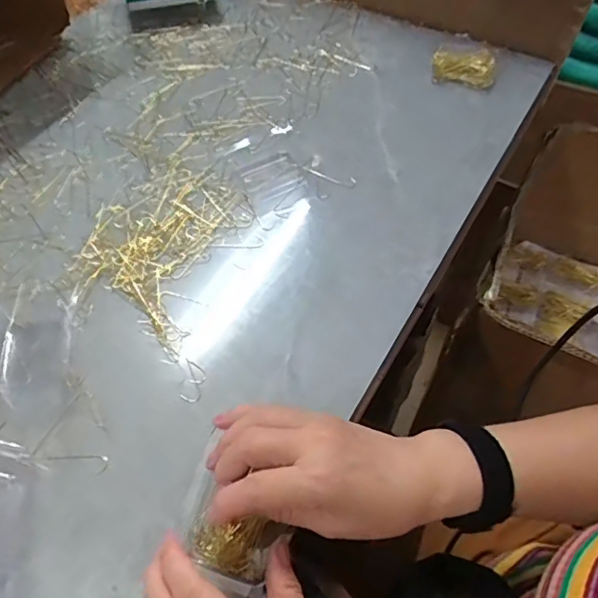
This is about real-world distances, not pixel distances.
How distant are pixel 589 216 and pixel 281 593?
0.72 m

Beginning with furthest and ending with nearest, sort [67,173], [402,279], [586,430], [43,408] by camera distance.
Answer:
[67,173] > [402,279] > [43,408] > [586,430]

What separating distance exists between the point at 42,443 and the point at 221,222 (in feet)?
0.83

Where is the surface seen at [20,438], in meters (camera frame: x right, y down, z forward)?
(-0.209, 0.104, 0.387)

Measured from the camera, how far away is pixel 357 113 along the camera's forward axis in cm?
63.3

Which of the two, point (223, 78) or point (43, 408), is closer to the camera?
point (43, 408)

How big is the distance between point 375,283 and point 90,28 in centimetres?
60.3

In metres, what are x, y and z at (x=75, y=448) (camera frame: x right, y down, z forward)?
(-0.166, 0.111, 0.384)

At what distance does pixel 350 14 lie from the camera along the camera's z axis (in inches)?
30.15

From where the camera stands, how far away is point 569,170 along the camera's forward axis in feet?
2.43

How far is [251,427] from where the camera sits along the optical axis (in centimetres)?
31.6

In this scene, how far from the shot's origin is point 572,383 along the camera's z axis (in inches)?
22.10

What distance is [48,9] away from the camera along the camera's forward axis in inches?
26.63

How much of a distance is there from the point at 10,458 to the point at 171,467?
0.12 meters

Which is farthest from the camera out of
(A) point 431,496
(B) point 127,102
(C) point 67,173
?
(B) point 127,102

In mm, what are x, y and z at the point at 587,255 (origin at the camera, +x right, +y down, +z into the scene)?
(454, -68, 857)

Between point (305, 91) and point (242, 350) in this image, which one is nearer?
point (242, 350)

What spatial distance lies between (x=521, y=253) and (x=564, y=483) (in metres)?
0.58

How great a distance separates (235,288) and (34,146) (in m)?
0.31

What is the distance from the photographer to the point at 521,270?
839 millimetres

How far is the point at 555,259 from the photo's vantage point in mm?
859

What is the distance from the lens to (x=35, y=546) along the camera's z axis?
34.3 centimetres

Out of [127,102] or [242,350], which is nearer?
[242,350]
